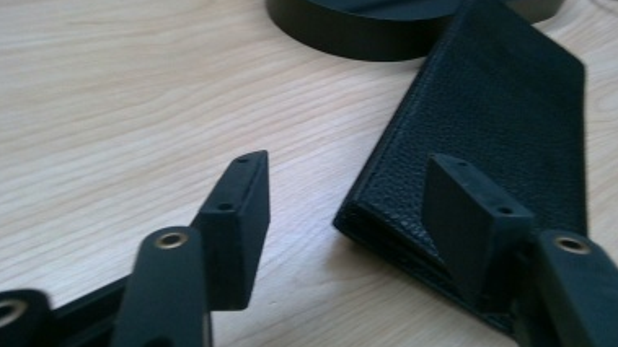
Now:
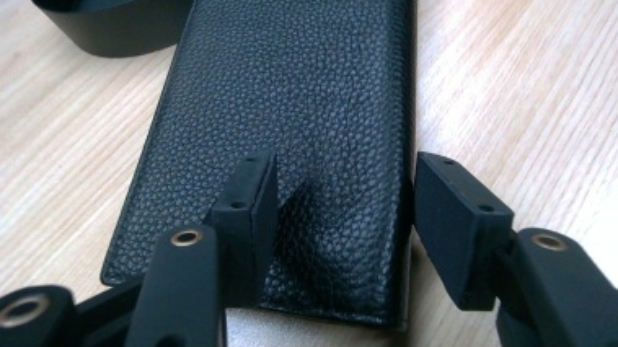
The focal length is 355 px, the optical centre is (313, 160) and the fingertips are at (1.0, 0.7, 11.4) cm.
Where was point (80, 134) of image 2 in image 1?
[272, 92]
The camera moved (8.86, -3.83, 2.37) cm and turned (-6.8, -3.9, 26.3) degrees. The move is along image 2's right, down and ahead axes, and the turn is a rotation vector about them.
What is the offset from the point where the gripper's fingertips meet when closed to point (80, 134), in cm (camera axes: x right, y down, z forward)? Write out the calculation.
In image 1: (272, 92)
Lens distortion: small
With the camera's turn undone = (272, 92) rotated by (6.8, 3.9, -26.3) degrees = (259, 70)
Disparity in x = 259 - 80 = 179 px
Pixels from centre = 259 - 313 = -54 px
Depth = (focal length · move right - pixels from centre · move ahead) / disparity = (355 · 8.86 - (-54) · 2.37) / 179 = (3145.3 - (-127.98)) / 179 = 3273.28 / 179 = 18.3 cm
Right of the camera = (x - centre x) · depth / focal length = (80 - 313) · 18.3 / 355 = -12.0 cm
Down from the camera = (y - centre y) · depth / focal length = (134 - 160) · 18.3 / 355 = -1.3 cm
From the fingertips = (right, down, depth) - fingertips = (-12.0, -1.3, 18.3) - (1.0, 0.7, 11.4) = (-13.0, -2.0, 6.9) cm
Would closing now pinch that exact spot? no
